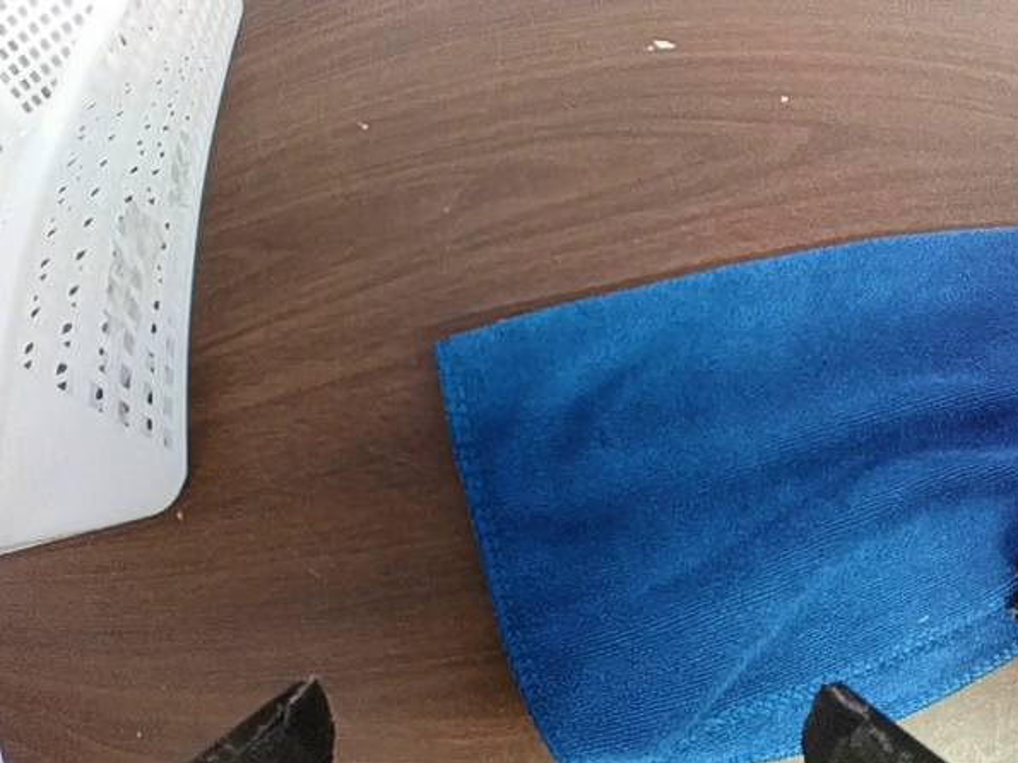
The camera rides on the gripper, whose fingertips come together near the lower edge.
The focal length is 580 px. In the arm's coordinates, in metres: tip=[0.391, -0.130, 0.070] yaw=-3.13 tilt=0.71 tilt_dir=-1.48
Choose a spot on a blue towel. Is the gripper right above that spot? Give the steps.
Blue towel: at (758, 483)
Going straight down, the gripper lands at: (580, 681)
Gap right in the image ≈ 0.050 m
Gap up in the image ≈ 0.053 m
Image right, in the arm's axes = (cos(yaw), sin(yaw)) = (cos(-3.13), sin(-3.13)) = (-1.000, -0.012)
Image up, in the arm's axes = (-sin(yaw), cos(yaw)) = (0.012, -1.000)
Move = gap right · image right + gap up · image up = 0.050 · (-1.000, -0.012) + 0.053 · (0.012, -1.000) = (-0.049, -0.054) m
New position = tip + move = (0.391, -0.130) + (-0.049, -0.054) = (0.342, -0.184) m
Length of the move = √((-0.049)² + (-0.054)²) = 0.073 m
Lined up (within 0.02 m)? 0.073 ≥ 0.02, so no
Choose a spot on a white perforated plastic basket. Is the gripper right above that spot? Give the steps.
White perforated plastic basket: at (112, 84)
Going straight down, the gripper lands at: (580, 681)
Gap right in the image ≈ -0.126 m
Gap up in the image ≈ 0.146 m
Image right, in the arm's axes = (cos(yaw), sin(yaw)) = (cos(-3.13), sin(-3.13)) = (-1.000, -0.012)
Image up, in the arm's axes = (-sin(yaw), cos(yaw)) = (0.012, -1.000)
Move = gap right · image right + gap up · image up = -0.126 · (-1.000, -0.012) + 0.146 · (0.012, -1.000) = (0.128, -0.144) m
New position = tip + move = (0.391, -0.130) + (0.128, -0.144) = (0.519, -0.274) m
Length of the move = √(0.128² + (-0.144)²) = 0.193 m
Lined up (within 0.02 m)? 0.193 ≥ 0.02, so no
